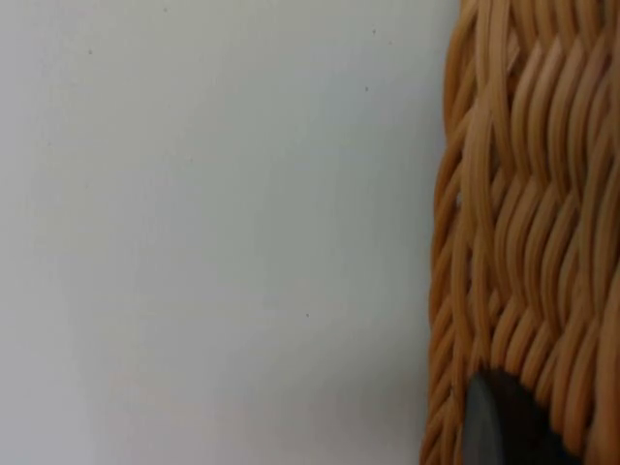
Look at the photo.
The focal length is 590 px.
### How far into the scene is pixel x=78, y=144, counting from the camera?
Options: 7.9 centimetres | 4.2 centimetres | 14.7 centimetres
14.7 centimetres

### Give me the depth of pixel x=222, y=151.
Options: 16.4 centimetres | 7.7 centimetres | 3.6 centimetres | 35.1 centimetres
16.4 centimetres

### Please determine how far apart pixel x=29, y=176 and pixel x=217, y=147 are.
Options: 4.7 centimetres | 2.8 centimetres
4.7 centimetres

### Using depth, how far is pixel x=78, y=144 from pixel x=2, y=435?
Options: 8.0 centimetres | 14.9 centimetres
8.0 centimetres

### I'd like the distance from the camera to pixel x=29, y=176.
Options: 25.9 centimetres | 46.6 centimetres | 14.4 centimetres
14.4 centimetres

